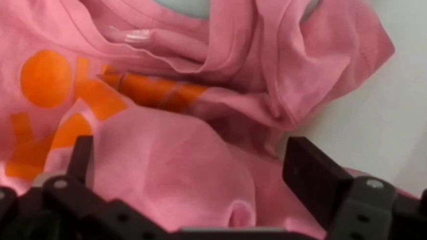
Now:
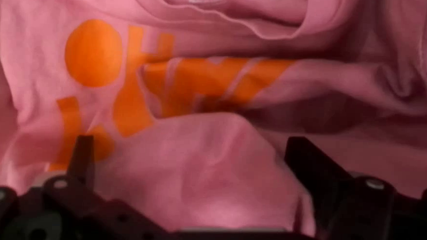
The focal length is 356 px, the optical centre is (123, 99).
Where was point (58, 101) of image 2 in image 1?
[11, 116]
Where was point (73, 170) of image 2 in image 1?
on the gripper
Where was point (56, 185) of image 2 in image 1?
on the gripper
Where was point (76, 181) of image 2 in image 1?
on the gripper
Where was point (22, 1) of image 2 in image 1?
out of view
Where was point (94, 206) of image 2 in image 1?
on the gripper
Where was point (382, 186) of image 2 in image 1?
on the gripper
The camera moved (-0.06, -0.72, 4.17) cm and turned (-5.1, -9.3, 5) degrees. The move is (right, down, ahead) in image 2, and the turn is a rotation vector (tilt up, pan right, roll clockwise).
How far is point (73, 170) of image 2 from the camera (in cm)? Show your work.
Match in image 1: it moves with the camera, so can't triangulate
Depth ≈ 12.7 cm
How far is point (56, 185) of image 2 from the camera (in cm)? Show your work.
Match in image 1: it moves with the camera, so can't triangulate
Depth ≈ 11.3 cm
